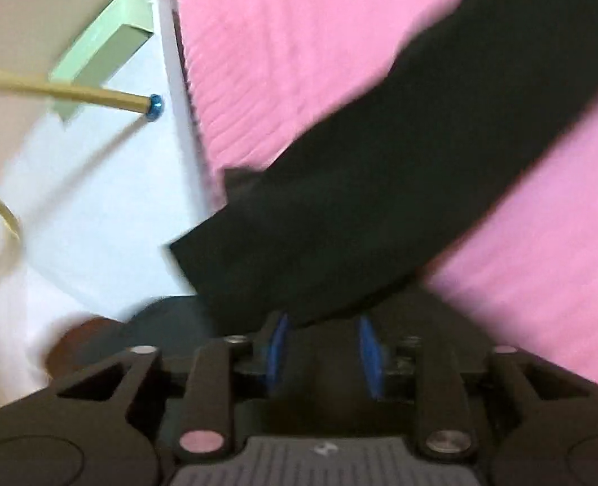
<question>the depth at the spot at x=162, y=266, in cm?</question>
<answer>Looks like 36.1 cm.</answer>
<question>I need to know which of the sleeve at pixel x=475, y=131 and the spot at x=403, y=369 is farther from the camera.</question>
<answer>The sleeve at pixel x=475, y=131 is further.</answer>
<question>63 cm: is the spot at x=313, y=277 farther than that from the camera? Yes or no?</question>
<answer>No</answer>
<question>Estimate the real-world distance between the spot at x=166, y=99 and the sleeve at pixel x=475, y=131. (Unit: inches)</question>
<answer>About 11.9 in, straight-line.</answer>
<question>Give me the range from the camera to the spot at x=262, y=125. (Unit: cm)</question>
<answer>Its depth is about 32.6 cm.</answer>
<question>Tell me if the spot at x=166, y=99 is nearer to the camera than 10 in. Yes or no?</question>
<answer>No</answer>
